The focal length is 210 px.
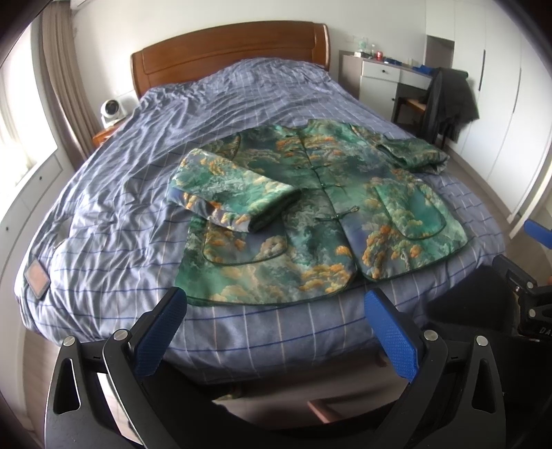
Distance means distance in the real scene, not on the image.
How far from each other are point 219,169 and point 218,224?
16.4 centimetres

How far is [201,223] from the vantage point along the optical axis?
1.248ft

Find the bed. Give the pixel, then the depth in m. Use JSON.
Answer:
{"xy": [138, 213], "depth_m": 0.439}

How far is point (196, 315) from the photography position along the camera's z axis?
11.88 inches

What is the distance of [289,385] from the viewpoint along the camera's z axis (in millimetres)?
625

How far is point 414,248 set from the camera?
0.317m

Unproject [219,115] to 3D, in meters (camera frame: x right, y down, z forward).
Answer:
(-0.257, -0.519, 0.848)

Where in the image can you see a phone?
(35,276)

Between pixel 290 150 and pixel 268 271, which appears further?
pixel 290 150

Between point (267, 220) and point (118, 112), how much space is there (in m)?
2.265

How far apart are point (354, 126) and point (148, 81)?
1883mm

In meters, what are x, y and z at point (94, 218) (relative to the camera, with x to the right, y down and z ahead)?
(-0.511, -0.036, 0.439)

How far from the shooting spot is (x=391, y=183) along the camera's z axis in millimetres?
423

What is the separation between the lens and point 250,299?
0.940 ft

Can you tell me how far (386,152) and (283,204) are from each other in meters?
0.375

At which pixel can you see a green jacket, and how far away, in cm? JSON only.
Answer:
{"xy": [320, 206], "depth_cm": 38.1}

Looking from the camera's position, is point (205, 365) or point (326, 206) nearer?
point (205, 365)

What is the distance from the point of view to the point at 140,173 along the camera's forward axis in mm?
518

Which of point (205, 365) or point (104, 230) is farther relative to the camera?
point (104, 230)

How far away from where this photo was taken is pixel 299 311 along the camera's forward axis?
0.309 m
